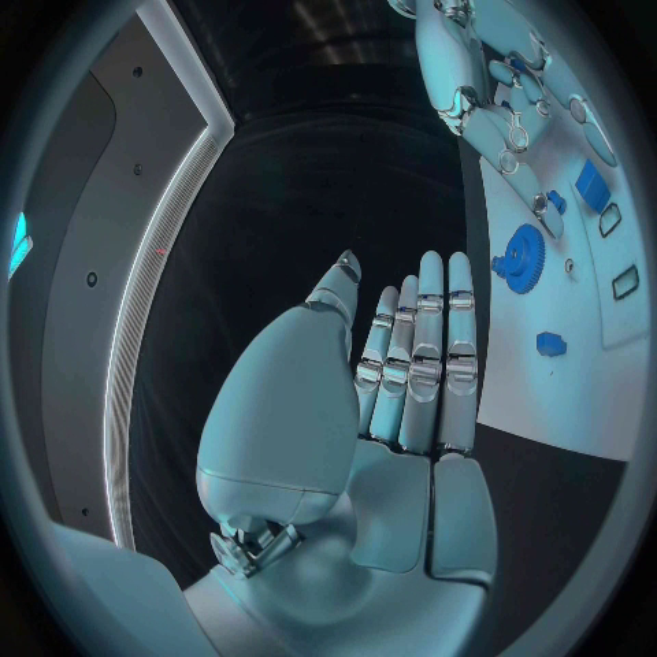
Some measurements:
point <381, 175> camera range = 65.3 cm
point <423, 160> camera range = 63.2 cm
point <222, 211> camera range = 83.2 cm
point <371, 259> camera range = 58.6 cm
